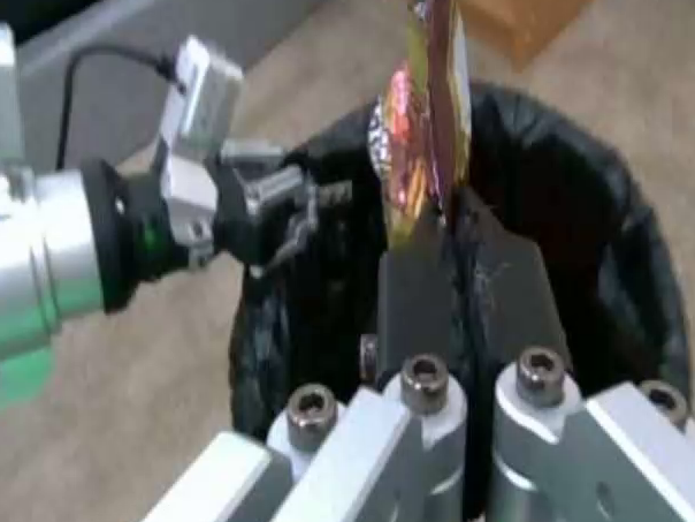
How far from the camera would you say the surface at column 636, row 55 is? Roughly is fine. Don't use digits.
eighty-six centimetres
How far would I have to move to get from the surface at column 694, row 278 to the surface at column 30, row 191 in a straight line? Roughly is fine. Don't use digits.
sixty-nine centimetres
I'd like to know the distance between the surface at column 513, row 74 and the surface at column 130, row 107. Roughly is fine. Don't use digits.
sixty-three centimetres
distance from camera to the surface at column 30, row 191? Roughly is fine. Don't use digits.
thirty-one centimetres
